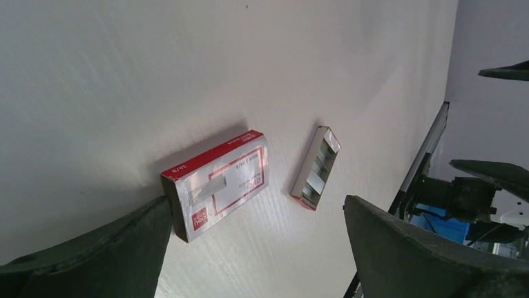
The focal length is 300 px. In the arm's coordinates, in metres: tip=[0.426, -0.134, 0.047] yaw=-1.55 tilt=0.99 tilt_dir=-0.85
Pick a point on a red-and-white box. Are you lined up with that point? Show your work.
Red-and-white box: at (218, 183)
Spot straight below the gripper: (219, 189)
Error right in the image ≈ -0.001 m
Error up in the image ≈ 0.004 m
Image right, in the arm's axes = (cos(yaw), sin(yaw)) = (cos(-1.55), sin(-1.55)) = (0.021, -1.000)
Image up, in the arm's axes = (-sin(yaw), cos(yaw)) = (1.000, 0.021)
Move = error right * image right + error up * image up = -0.001 * (0.021, -1.000) + 0.004 * (1.000, 0.021) = (0.004, 0.001) m
New position = tip + move = (0.426, -0.134) + (0.004, 0.001) = (0.430, -0.133) m
Distance to move = sqrt(0.004^2 + 0.001^2) = 0.004 m
Lined up (within 0.02 m)? 0.004 < 0.02, so yes
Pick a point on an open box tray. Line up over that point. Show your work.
Open box tray: at (316, 168)
Spot straight below the gripper: (219, 189)
Error right in the image ≈ 0.117 m
Error up in the image ≈ -0.017 m (as if seen from straight overhead; perspective puts the point's pixel above the landing spot)
Image right, in the arm's axes = (cos(yaw), sin(yaw)) = (cos(-1.55), sin(-1.55)) = (0.021, -1.000)
Image up, in the arm's axes = (-sin(yaw), cos(yaw)) = (1.000, 0.021)
Move = error right * image right + error up * image up = 0.117 * (0.021, -1.000) + (-0.017) * (1.000, 0.021) = (-0.015, -0.117) m
New position = tip + move = (0.426, -0.134) + (-0.015, -0.117) = (0.411, -0.251) m
Distance to move = sqrt((-0.015)^2 + (-0.117)^2) = 0.118 m
Lined up before moving (within 0.02 m)? 0.118 >= 0.02, so no
